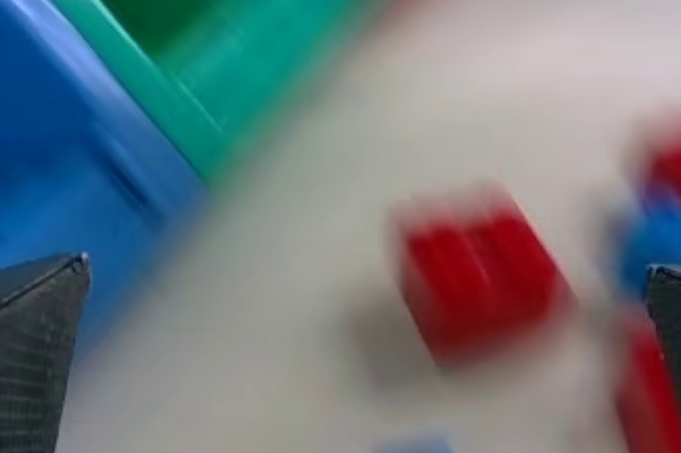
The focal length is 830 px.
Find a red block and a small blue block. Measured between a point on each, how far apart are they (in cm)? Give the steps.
Red block: pixel (485, 284), depth ≈ 19.9 cm
Small blue block: pixel (671, 231), depth ≈ 20.7 cm
Offset in the image plane ≈ 5.0 cm
Depth offset = 20.7 - 19.9 = 0.8 cm
Total distance = √(offset in the image plane² + depth offset²) = √(5.0² + 0.8²) = 5.1 cm
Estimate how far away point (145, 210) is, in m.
0.193
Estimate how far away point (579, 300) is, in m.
0.206
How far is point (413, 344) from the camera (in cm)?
19.9
